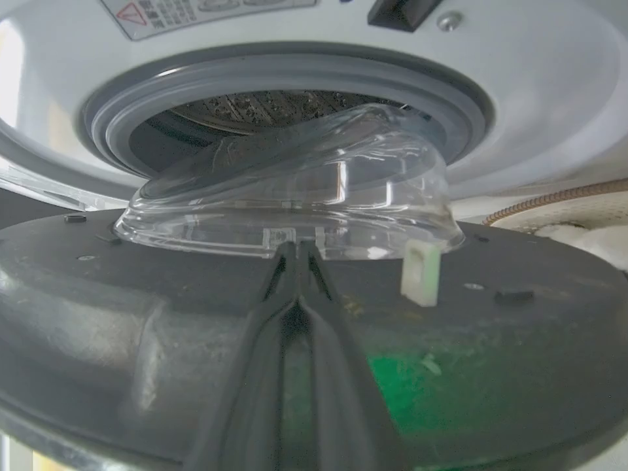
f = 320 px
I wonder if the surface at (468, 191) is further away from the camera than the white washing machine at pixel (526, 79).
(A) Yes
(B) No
A
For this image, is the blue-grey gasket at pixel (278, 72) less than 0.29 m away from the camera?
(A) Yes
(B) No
A
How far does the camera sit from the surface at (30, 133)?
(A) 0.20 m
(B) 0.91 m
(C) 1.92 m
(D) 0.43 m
A
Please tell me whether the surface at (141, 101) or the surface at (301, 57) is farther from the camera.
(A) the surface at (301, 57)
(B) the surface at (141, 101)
B
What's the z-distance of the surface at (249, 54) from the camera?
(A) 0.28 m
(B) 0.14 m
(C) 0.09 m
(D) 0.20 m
B
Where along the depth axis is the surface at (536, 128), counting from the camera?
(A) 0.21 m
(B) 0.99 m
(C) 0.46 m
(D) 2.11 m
A
